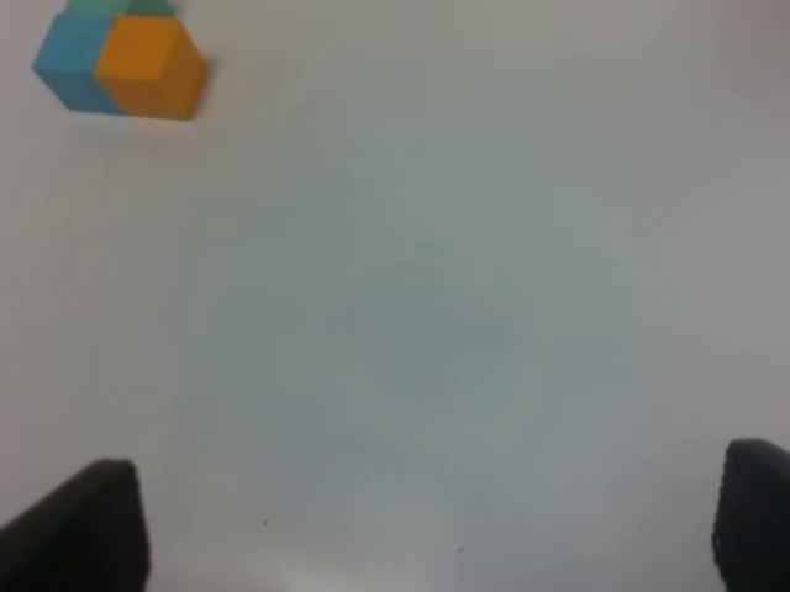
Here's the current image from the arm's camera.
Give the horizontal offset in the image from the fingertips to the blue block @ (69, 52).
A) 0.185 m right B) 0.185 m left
B
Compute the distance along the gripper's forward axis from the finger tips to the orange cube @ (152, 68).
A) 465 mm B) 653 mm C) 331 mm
C
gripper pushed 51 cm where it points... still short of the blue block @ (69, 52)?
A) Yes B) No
B
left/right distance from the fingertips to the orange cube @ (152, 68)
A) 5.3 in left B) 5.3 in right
A
